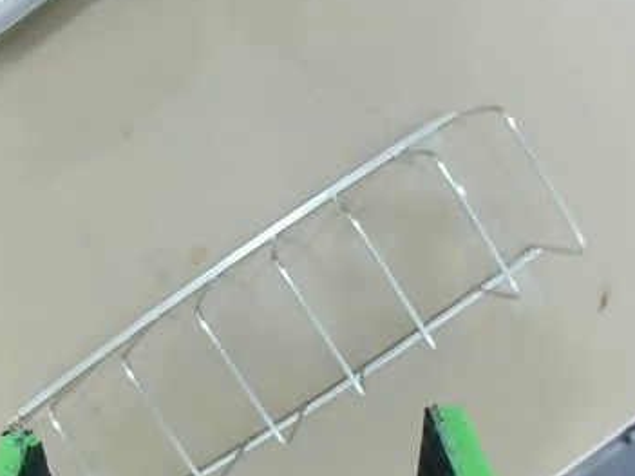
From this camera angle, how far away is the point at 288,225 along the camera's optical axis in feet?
1.14

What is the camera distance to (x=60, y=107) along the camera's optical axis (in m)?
0.35

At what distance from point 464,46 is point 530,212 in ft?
0.32

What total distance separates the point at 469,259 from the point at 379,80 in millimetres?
107

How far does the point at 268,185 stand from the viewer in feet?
1.15

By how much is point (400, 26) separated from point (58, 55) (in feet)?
0.63

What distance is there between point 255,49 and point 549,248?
19.2cm

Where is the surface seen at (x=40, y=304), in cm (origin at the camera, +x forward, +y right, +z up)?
(35.4, -15.8, -3.7)

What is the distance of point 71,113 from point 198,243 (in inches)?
4.11

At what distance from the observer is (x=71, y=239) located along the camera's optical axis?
0.35 m

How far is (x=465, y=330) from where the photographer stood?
0.35 m

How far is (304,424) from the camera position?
35.4cm

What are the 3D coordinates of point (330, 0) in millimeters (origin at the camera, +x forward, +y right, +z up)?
(347, 9, 130)

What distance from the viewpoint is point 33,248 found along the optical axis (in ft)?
1.16

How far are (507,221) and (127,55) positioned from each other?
0.23 m

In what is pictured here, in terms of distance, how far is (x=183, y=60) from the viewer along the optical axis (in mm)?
349

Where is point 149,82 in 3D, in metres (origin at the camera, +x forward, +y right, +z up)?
(0.349, -0.091, 0.087)

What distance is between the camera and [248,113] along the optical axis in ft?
1.15
